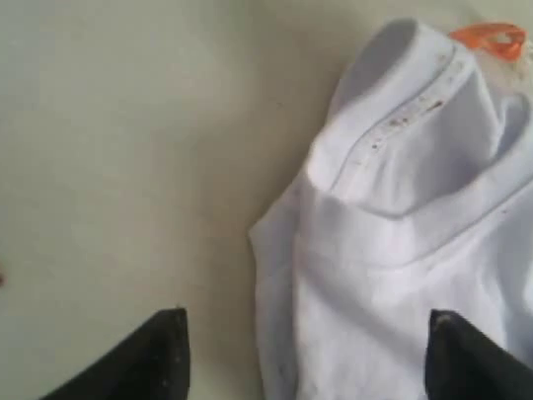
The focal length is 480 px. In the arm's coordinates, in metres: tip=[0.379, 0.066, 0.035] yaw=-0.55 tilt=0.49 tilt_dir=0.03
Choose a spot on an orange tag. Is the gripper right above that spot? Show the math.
Orange tag: at (490, 39)
Where the gripper would land: (243, 289)
Offset right in the image ≈ 0.112 m
Offset up in the image ≈ 0.098 m
Image right, in the arm's axes = (cos(yaw), sin(yaw)) = (cos(-0.55), sin(-0.55)) = (0.853, -0.523)
Image up, in the arm's axes = (-sin(yaw), cos(yaw)) = (0.523, 0.853)
Move = offset right · image right + offset up · image up = 0.112 · (0.853, -0.523) + 0.098 · (0.523, 0.853) = (0.147, 0.025) m
Goal = tip + move = (0.379, 0.066) + (0.147, 0.025) = (0.526, 0.091) m
Length of the move = √(0.147² + 0.025²) = 0.149 m
Lined up (within 0.02 m)? 0.149 ≥ 0.02, so no
